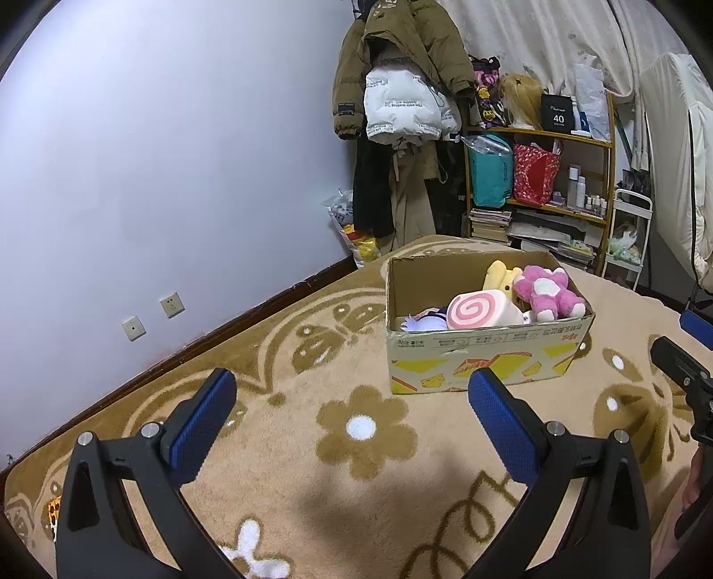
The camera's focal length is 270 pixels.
**Question:** is the pink bear plush located at 546,292 more distant from the lens than the yellow plush located at 497,274
**Answer:** nope

**Question:** Tell me which of the point at 368,190 and the pink swirl roll cushion located at 481,310 is more distant from the lens.
**Answer:** point at 368,190

**Question:** does the point at 169,485 sit closer to the lens than the point at 239,505 does
**Answer:** yep

**Question:** When you look at this picture and think about how far things are from the camera, which would you say is nearer, the point at 536,172 or the purple-white soft toy located at 424,322?
**Answer:** purple-white soft toy located at 424,322

